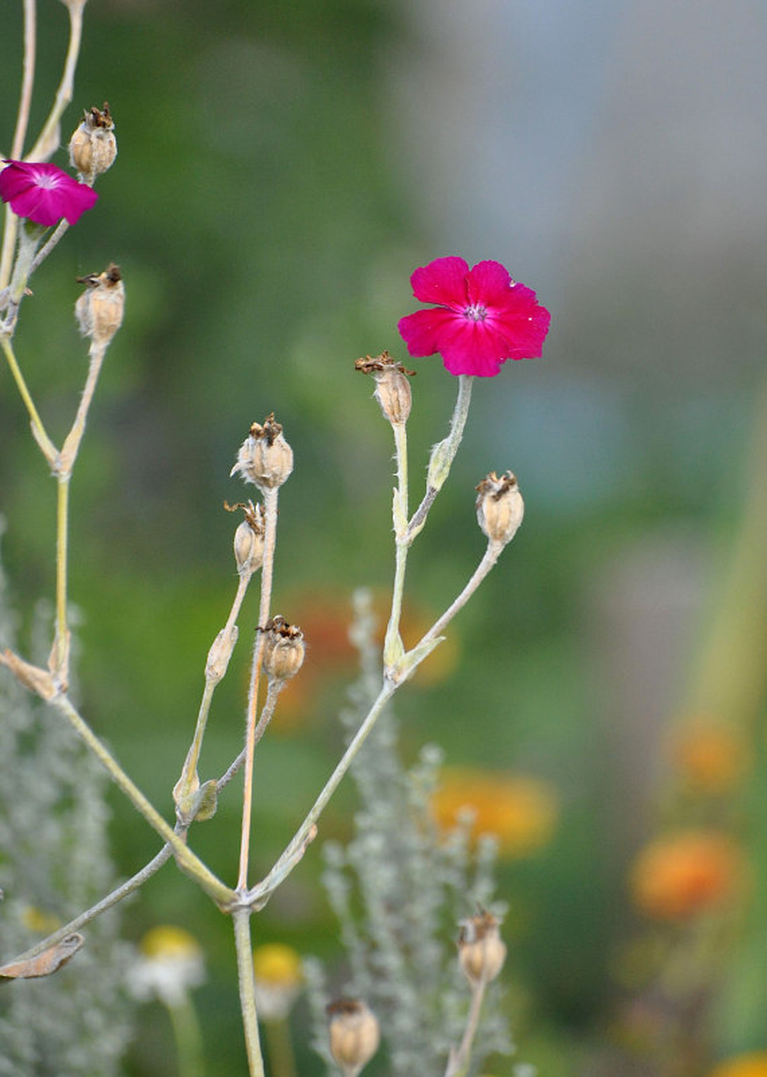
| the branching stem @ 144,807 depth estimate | 0.368 m |
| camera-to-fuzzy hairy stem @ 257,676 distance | 0.392 m |
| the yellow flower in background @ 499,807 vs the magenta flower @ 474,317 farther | the yellow flower in background |
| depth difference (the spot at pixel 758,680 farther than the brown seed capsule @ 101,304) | 0.705 m |
